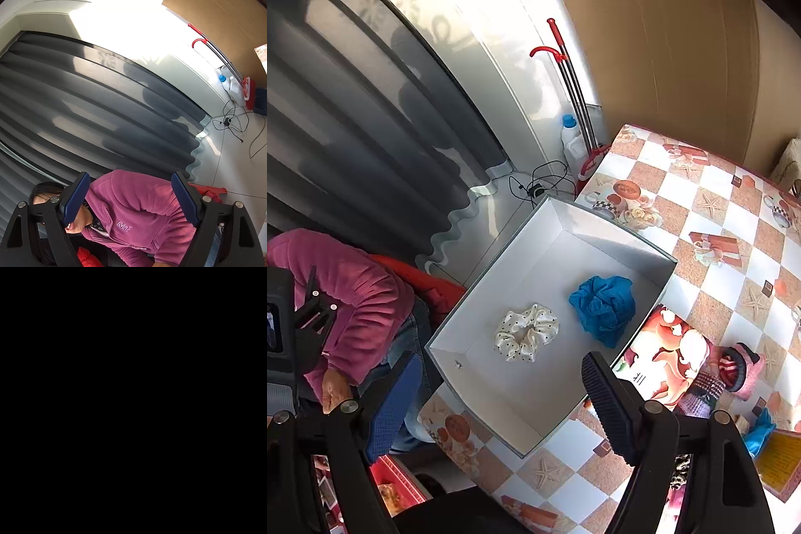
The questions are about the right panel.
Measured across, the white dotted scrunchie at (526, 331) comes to 9.4 cm.
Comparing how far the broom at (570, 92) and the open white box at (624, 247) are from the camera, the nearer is the open white box.
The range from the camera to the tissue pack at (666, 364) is 23.5 cm.
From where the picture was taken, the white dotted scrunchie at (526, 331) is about 37.7 cm away.
